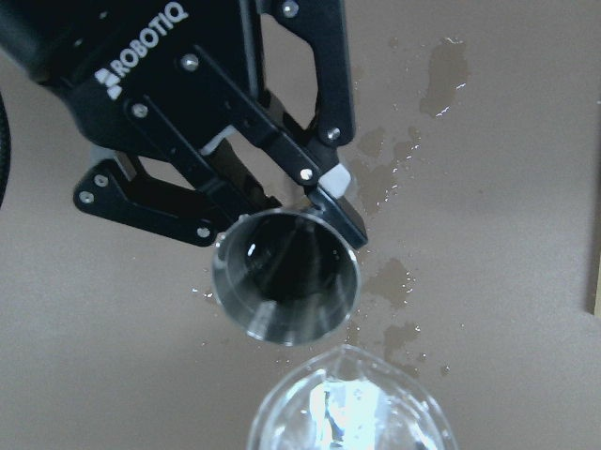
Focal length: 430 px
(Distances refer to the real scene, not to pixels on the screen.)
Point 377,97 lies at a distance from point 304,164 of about 19.5 cm.
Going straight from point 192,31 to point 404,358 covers 31.7 cm.
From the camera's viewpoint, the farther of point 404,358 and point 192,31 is point 404,358.
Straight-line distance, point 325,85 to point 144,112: 7.0 cm.
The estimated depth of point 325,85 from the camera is 16.4 cm.
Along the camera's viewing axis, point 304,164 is 18.0 cm out.
